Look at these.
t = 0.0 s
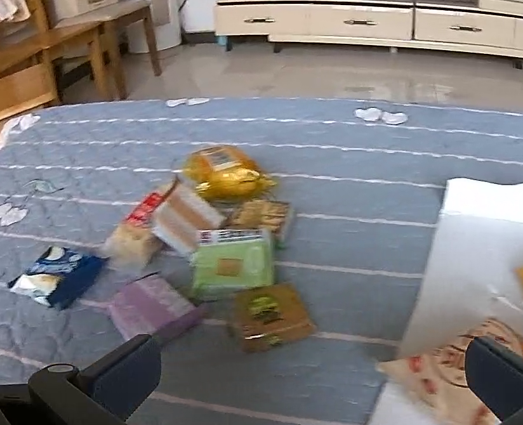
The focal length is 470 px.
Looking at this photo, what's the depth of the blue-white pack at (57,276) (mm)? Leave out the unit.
317
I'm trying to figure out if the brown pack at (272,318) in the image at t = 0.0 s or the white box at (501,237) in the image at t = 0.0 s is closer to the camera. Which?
brown pack
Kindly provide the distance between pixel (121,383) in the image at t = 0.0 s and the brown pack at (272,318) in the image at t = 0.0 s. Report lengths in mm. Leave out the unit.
182
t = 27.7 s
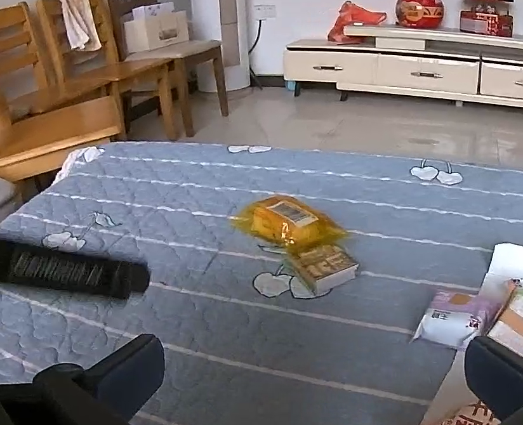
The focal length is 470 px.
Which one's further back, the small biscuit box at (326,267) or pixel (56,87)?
pixel (56,87)
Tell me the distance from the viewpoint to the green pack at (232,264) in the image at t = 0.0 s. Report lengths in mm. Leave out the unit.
316
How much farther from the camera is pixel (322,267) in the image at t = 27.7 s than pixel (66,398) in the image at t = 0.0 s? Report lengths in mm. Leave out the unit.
309
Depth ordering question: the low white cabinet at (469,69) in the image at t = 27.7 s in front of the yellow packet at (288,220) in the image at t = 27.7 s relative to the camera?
No.
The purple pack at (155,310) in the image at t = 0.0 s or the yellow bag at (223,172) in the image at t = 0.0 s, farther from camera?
yellow bag
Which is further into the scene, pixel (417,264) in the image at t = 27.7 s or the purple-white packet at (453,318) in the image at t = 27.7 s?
pixel (417,264) in the image at t = 27.7 s
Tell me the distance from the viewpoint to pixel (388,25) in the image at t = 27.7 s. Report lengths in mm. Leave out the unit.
2561
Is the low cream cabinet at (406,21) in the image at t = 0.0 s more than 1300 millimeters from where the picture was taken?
Yes.
